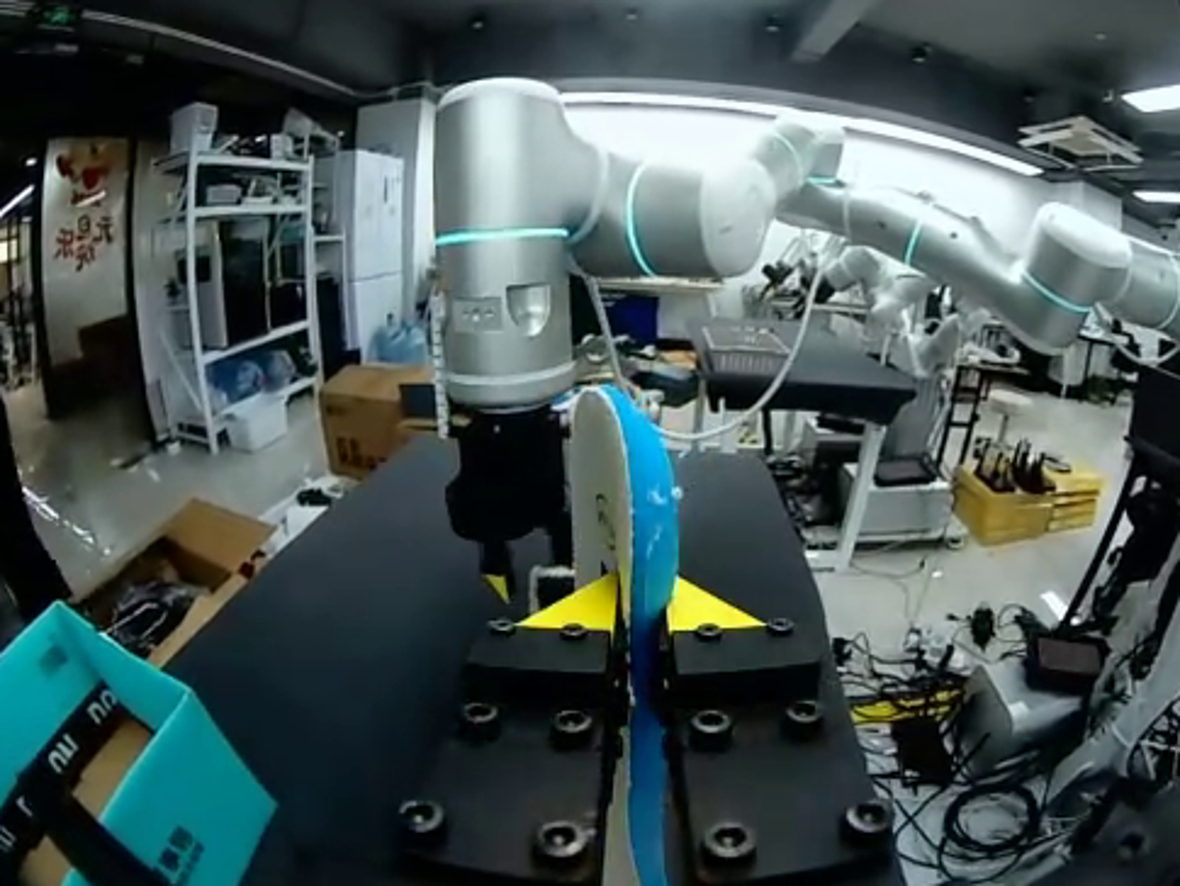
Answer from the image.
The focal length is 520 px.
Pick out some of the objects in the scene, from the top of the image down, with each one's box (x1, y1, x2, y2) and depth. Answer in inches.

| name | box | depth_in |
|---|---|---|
| white refrigerator | [316, 151, 406, 360] | 141.8 |
| brown cardboard box | [319, 365, 433, 480] | 69.9 |
| white plastic bin | [226, 397, 287, 453] | 94.3 |
| yellow crate | [954, 467, 1053, 545] | 72.9 |
| yellow crate | [1046, 467, 1105, 501] | 75.2 |

